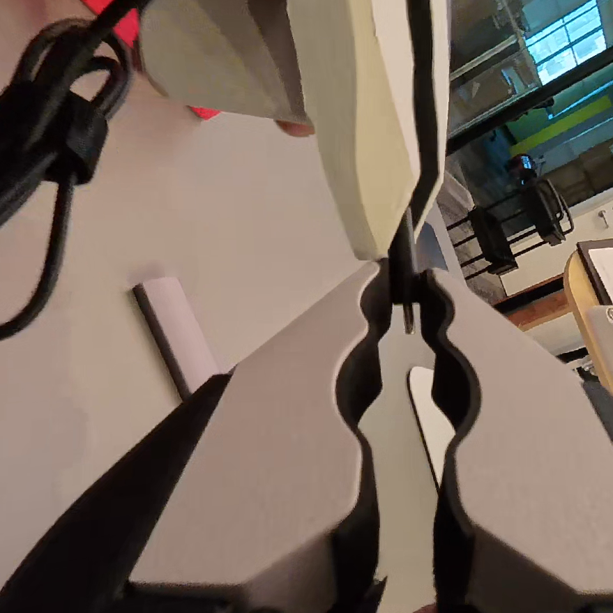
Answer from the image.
- Distance of the silver hub located at 177,335 relative to point 194,571 in cm? Leave out the unit.
= 21.9
- which one is more distant point 523,602 or the silver hub located at 177,335
= silver hub located at 177,335
- closer one? point 456,234 / point 160,286
= point 160,286
- Estimate depth: point 513,545. I need it in cm. Leave out the unit.
= 6.3
